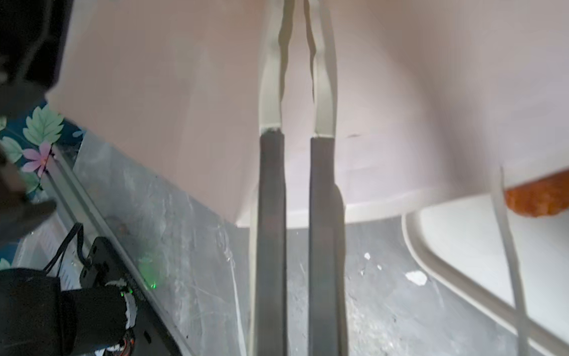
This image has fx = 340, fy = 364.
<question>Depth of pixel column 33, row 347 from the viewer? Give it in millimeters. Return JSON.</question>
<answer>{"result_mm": 276}</answer>
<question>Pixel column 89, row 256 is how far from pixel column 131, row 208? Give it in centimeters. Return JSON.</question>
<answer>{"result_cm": 9.2}</answer>
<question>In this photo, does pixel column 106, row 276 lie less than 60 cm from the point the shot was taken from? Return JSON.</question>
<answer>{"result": true}</answer>
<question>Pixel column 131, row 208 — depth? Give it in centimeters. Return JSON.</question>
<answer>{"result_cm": 41.9}</answer>
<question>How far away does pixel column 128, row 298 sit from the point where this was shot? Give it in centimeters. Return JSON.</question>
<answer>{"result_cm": 37.0}</answer>
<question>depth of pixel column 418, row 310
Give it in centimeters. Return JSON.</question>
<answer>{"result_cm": 21.3}</answer>
